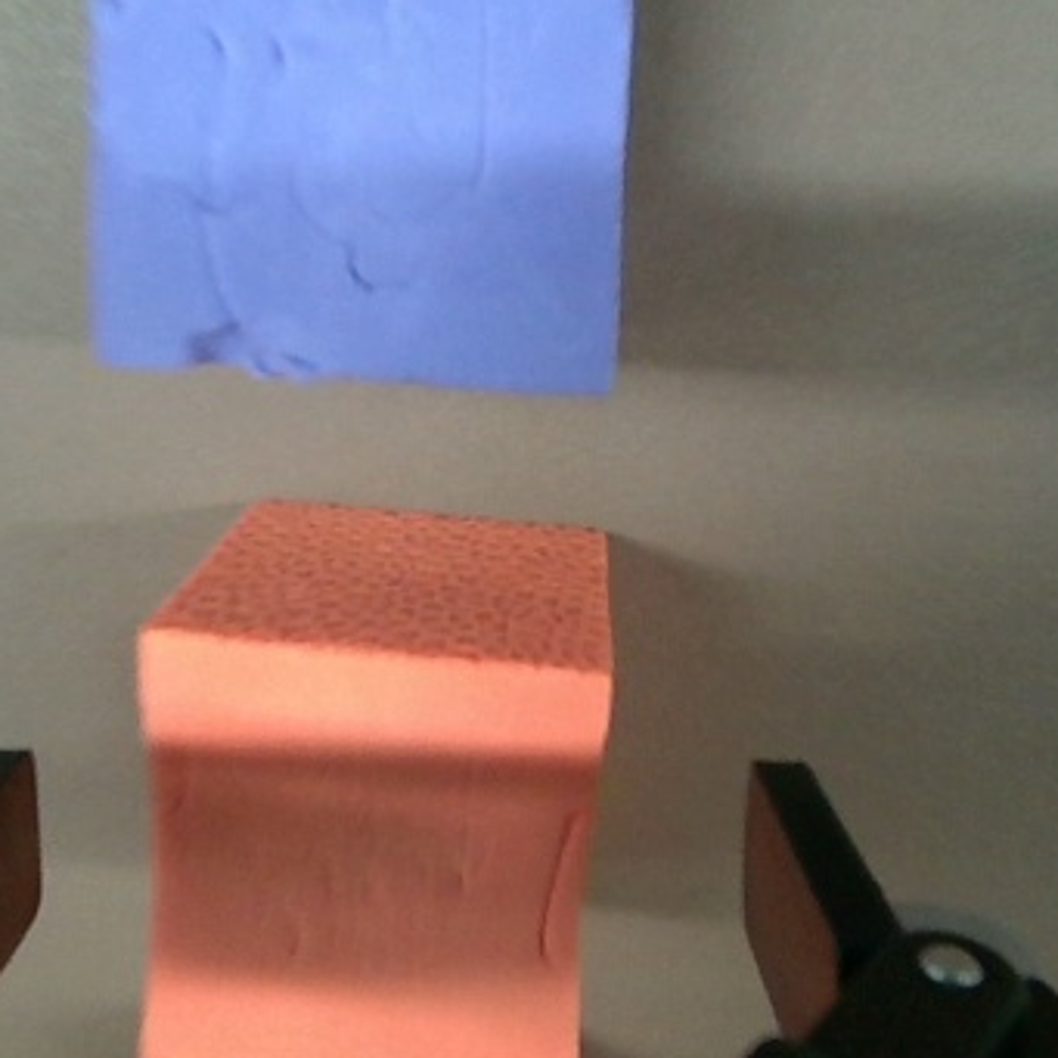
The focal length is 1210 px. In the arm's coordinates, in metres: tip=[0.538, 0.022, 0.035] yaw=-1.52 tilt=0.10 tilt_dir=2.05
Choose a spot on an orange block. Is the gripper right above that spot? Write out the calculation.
Orange block: at (373, 829)
Where the gripper would land: (393, 827)
Error right in the image: about 0.000 m
Error up in the image: about 0.007 m
Image right, in the arm's axes = (cos(yaw), sin(yaw)) = (cos(-1.52), sin(-1.52)) = (0.051, -0.999)
Image up, in the arm's axes = (-sin(yaw), cos(yaw)) = (0.999, 0.051)
Move = error right * image right + error up * image up = 0.000 * (0.051, -0.999) + 0.007 * (0.999, 0.051) = (0.007, 0.000) m
Target = tip + move = (0.538, 0.022) + (0.007, 0.000) = (0.545, 0.022) m
Distance to move = sqrt(0.007^2 + 0.000^2) = 0.007 m
Lined up (within 0.02 m)? 0.007 < 0.02, so yes
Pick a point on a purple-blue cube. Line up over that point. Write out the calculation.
Purple-blue cube: at (361, 116)
Where the gripper would land: (393, 827)
Error right in the image: about 0.003 m
Error up in the image: about 0.094 m
Image right, in the arm's axes = (cos(yaw), sin(yaw)) = (cos(-1.52), sin(-1.52)) = (0.051, -0.999)
Image up, in the arm's axes = (-sin(yaw), cos(yaw)) = (0.999, 0.051)
Move = error right * image right + error up * image up = 0.003 * (0.051, -0.999) + 0.094 * (0.999, 0.051) = (0.094, 0.002) m
Target = tip + move = (0.538, 0.022) + (0.094, 0.002) = (0.632, 0.024) m
Distance to move = sqrt(0.094^2 + 0.002^2) = 0.094 m
Lined up already (within 0.02 m)? 0.094 >= 0.02, so no
